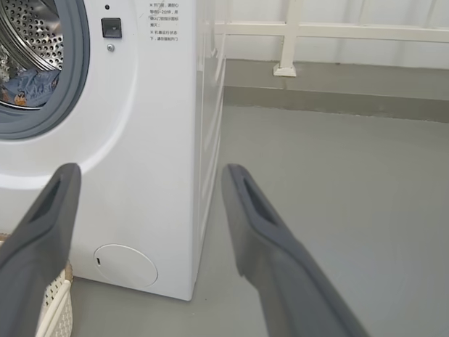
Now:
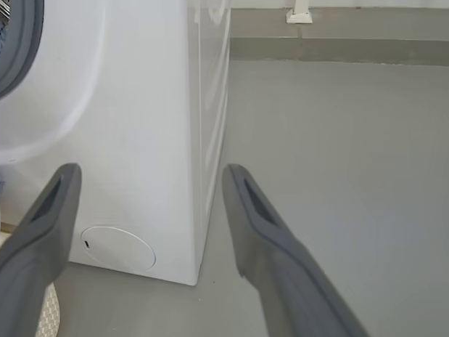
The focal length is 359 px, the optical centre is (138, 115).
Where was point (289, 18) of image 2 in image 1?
[276, 71]
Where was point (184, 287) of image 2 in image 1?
[181, 302]
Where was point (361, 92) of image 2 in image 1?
[337, 140]
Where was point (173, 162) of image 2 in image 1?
[178, 192]
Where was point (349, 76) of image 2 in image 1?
[328, 125]
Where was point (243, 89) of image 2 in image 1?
[234, 133]
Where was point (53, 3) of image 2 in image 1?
[95, 69]
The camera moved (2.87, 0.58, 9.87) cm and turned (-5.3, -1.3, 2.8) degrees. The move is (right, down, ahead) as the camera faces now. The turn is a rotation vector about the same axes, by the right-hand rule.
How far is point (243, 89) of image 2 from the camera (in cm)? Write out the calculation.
Same point in image 1: (234, 133)
Lens distortion: small
With the camera's turn undone = (234, 133) rotated by (5.3, 1.3, -2.8) degrees = (243, 95)
Disparity in y = 95 - 89 = 6 px, too small to triangulate
Depth ≈ 82.3 cm
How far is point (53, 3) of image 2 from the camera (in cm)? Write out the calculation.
Same point in image 1: (95, 69)
Lens distortion: small
With the camera's turn undone = (95, 69) rotated by (5.3, 1.3, -2.8) degrees = (100, 37)
Disparity in x = 100 - 53 = 47 px
Pixels from centre = 100 - 138 = -38 px
Depth = (focal length · move right - pixels from centre · move ahead) / disparity = (359 · 2.87 - (-38) · 9.87) / 47 = (1030.33 - (-375.06)) / 47 = 1405.39 / 47 = 29.9 cm
